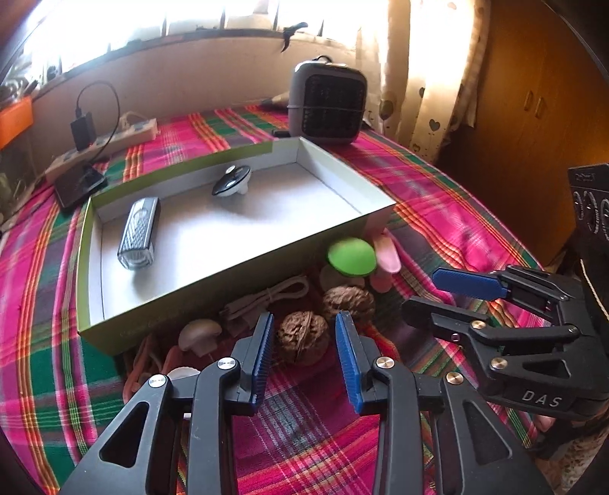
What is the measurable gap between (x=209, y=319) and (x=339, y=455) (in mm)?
103

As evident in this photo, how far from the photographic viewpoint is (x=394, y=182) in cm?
28.9

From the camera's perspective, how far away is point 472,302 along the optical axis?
170 millimetres

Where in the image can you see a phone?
(80, 186)

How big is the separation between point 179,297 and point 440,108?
996 mm

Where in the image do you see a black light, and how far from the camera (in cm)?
(139,232), 14.1 cm

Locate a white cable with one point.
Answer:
(266,301)

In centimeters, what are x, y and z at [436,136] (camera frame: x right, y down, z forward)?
(52.7, -48.5, 73.5)

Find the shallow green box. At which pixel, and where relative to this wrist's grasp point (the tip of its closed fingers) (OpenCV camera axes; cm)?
[228,281], offset (-4.2, -2.2, -0.4)

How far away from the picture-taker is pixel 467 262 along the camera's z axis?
0.20m

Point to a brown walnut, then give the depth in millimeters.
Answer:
(302, 337), 114 millimeters

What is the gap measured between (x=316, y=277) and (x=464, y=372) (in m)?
0.14

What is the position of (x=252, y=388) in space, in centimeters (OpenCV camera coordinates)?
(-1.8, 4.4, 7.0)

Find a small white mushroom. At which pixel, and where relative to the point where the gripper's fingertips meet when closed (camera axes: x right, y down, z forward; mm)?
(199, 335), offset (-54, 5, -23)

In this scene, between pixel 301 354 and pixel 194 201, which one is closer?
pixel 301 354

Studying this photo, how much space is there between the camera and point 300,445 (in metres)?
0.09

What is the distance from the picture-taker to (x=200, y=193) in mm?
214

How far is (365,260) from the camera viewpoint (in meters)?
0.15

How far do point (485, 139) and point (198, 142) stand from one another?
1.03 meters

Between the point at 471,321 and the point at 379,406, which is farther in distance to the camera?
the point at 471,321

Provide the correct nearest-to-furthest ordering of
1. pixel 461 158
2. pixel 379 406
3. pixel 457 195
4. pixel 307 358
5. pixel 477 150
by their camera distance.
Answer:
pixel 379 406 < pixel 307 358 < pixel 457 195 < pixel 477 150 < pixel 461 158

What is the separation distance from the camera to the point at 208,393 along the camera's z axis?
0.06 m

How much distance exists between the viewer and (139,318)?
0.10 meters
